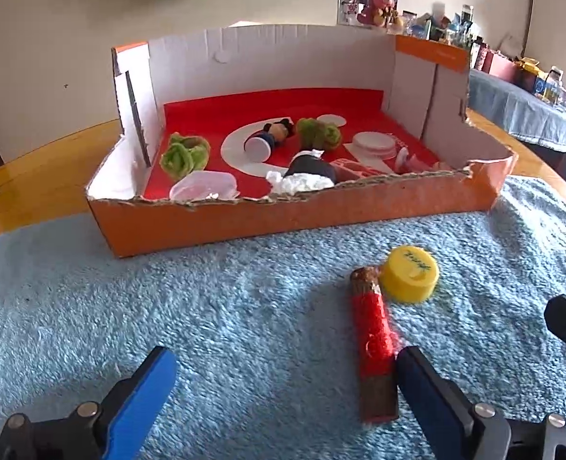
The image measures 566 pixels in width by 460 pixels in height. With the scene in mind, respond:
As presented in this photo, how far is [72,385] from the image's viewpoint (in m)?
0.098

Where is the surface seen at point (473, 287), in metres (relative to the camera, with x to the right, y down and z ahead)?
(0.109, 0.029, 0.139)

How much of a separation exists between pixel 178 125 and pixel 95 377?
267 mm

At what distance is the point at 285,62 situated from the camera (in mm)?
286

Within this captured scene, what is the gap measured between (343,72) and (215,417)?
0.344 m

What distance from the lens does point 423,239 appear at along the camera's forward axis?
17.0 centimetres

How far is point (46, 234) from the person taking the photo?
179 millimetres

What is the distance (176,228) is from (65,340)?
0.088m

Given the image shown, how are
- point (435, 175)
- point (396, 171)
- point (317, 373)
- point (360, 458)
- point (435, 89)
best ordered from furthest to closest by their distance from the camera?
point (435, 89) > point (396, 171) > point (435, 175) > point (317, 373) > point (360, 458)

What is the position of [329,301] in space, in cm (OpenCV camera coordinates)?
(2.3, 3.4, 13.8)

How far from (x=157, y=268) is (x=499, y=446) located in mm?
169

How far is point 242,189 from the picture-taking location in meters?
0.200

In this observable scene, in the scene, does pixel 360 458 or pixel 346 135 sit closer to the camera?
pixel 360 458

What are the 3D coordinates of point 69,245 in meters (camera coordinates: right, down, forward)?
(-0.152, 0.006, 0.168)

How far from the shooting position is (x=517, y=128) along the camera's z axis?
790 millimetres

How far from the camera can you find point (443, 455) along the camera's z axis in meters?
0.055

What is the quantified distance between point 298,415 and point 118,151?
186mm

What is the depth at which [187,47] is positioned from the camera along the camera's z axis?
0.826 feet

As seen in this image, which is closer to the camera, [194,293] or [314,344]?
[314,344]

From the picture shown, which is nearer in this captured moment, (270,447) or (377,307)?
(270,447)

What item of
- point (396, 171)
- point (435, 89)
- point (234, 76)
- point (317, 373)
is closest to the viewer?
point (317, 373)

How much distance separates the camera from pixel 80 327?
0.122 metres

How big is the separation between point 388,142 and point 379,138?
10mm
